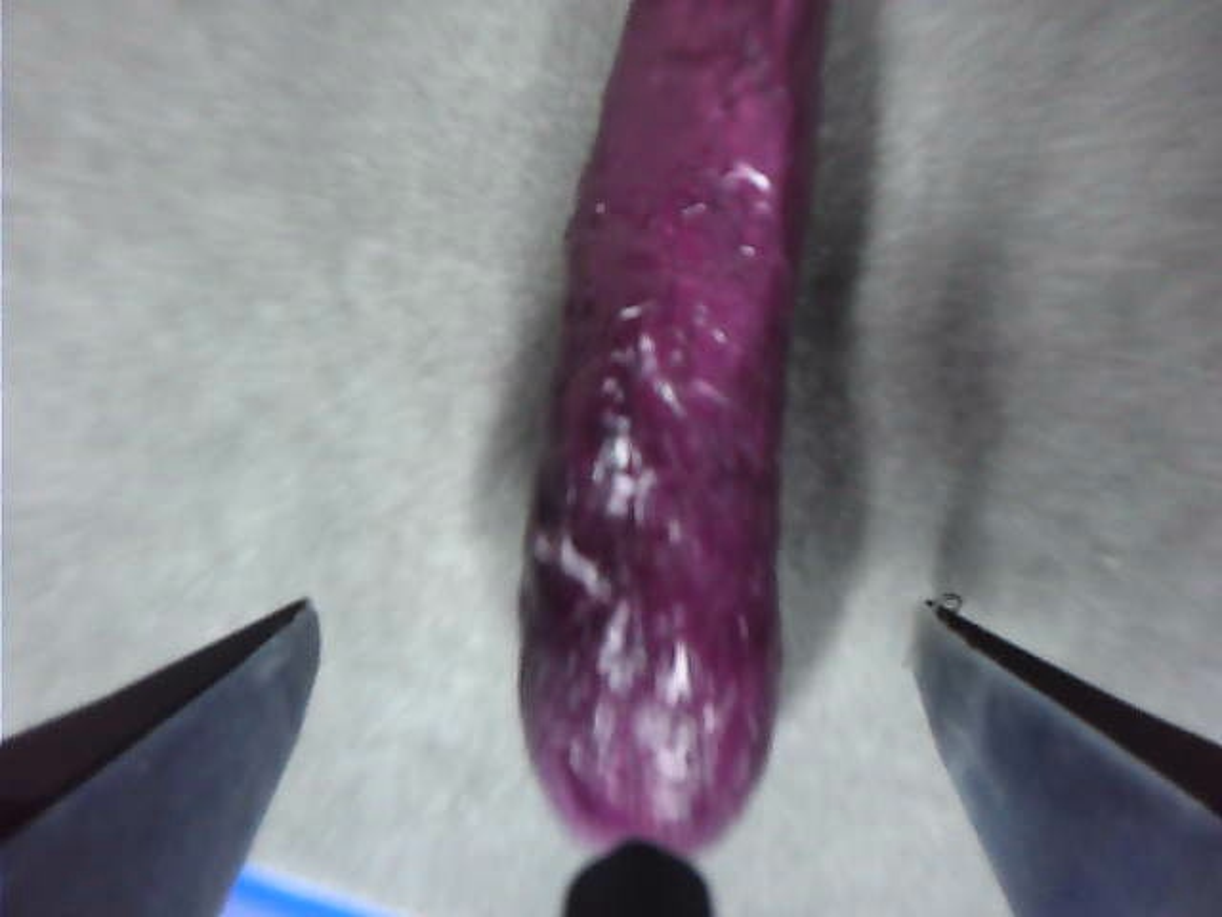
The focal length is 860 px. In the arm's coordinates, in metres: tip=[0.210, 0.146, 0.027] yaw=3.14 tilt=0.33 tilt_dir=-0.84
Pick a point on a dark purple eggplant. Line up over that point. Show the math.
Dark purple eggplant: pixel (652, 629)
Spot straight below the gripper: (625, 622)
Error right in the image: about 0.007 m
Error up in the image: about 0.005 m
Image right, in the arm's axes = (cos(yaw), sin(yaw)) = (cos(3.14), sin(3.14)) = (-1.000, 0.002)
Image up, in the arm's axes = (-sin(yaw), cos(yaw)) = (-0.002, -1.000)
Move = error right * image right + error up * image up = 0.007 * (-1.000, 0.002) + 0.005 * (-0.002, -1.000) = (-0.007, -0.005) m
Target = tip + move = (0.210, 0.146) + (-0.007, -0.005) = (0.203, 0.141) m
Distance to move = sqrt((-0.007)^2 + (-0.005)^2) = 0.009 m
Lined up before the move (within 0.02 m)? 0.009 < 0.02, so yes
